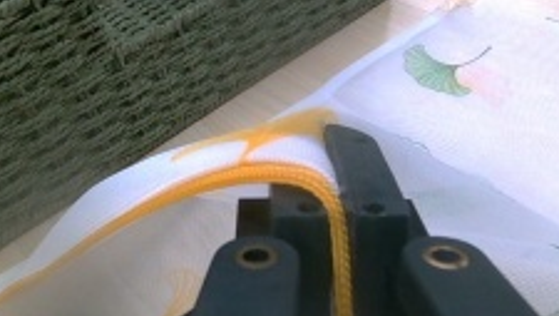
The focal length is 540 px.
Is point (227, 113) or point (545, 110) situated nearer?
point (545, 110)

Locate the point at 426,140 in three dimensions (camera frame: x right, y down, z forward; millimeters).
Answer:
(84, -10, 311)

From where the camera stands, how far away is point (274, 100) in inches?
14.15

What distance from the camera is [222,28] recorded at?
0.33 metres

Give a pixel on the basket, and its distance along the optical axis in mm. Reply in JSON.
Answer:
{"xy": [55, 48], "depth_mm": 267}

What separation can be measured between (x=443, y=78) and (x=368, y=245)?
289 mm

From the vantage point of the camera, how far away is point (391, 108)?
1.098 ft

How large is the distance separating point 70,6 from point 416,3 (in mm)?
262

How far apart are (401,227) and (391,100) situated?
0.27 meters

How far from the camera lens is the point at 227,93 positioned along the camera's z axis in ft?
1.17

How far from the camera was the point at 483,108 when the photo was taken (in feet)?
1.06

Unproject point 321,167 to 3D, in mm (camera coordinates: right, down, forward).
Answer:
(8, 2, 98)

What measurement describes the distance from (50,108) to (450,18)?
280 millimetres

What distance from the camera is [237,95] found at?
14.37 inches

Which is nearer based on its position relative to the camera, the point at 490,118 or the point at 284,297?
the point at 284,297

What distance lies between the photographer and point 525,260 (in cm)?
24.6

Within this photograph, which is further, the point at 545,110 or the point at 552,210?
the point at 545,110

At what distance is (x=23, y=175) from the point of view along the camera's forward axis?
289mm
